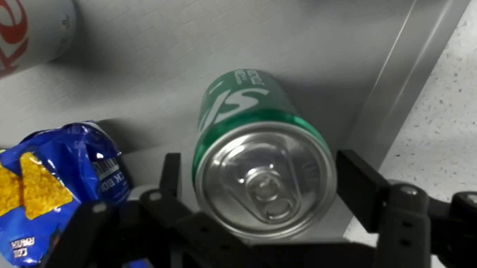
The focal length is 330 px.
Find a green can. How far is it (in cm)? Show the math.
Pixel: (263, 166)
Edge pixels: (199, 205), (304, 120)
Size in the image = sqrt((304 - 199)**2 + (205 - 120)**2) = 135 px
Actual size ~ 5.4 cm
Distance from the camera = focal length * actual size / size in the image = 330 * 5.4 / 135 = 13.2 cm
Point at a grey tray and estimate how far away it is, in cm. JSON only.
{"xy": [346, 31], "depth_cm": 20.4}
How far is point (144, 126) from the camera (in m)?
0.232
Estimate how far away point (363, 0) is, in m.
0.197
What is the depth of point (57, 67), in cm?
22.0
